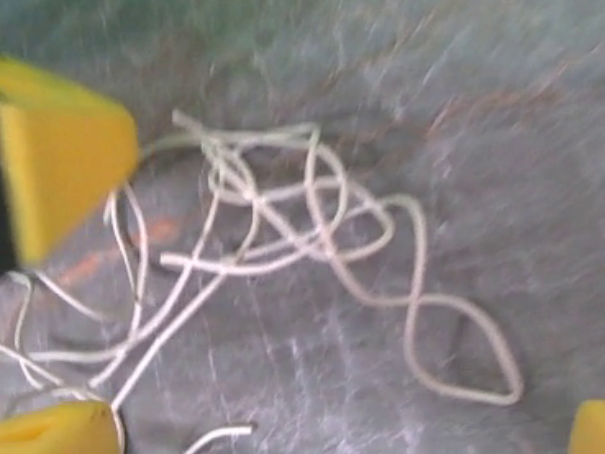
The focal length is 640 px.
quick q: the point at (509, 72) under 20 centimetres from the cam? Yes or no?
Yes.
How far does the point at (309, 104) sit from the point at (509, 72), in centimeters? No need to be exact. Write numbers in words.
Five centimetres.
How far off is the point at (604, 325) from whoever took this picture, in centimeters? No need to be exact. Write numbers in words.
Twelve centimetres.
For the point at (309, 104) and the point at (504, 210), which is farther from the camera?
The point at (309, 104).
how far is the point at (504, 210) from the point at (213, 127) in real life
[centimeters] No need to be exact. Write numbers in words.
Nine centimetres.
